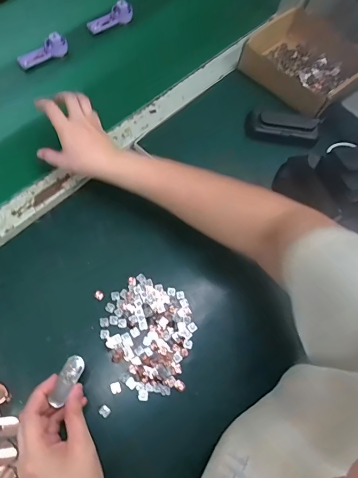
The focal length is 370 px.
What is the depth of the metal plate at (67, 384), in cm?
36.7
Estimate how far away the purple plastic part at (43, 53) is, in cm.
65.6
